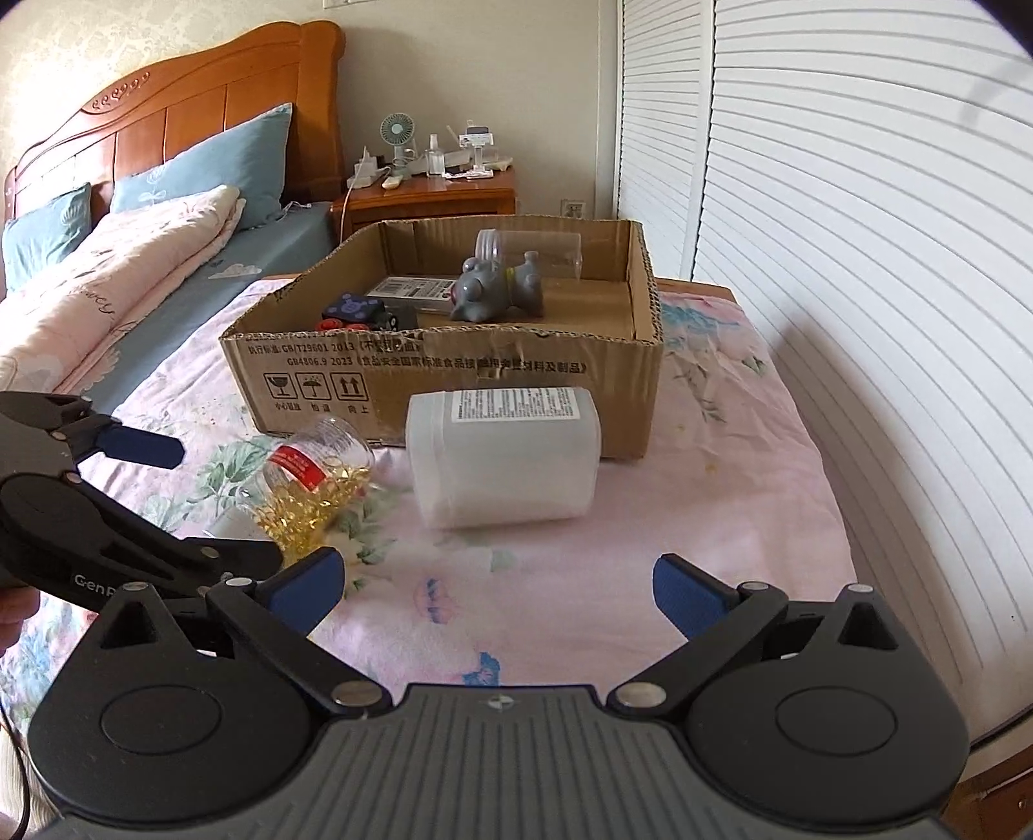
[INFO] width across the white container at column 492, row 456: 8.1 centimeters
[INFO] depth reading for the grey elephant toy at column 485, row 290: 34.6 centimeters
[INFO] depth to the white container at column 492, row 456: 20.3 centimeters
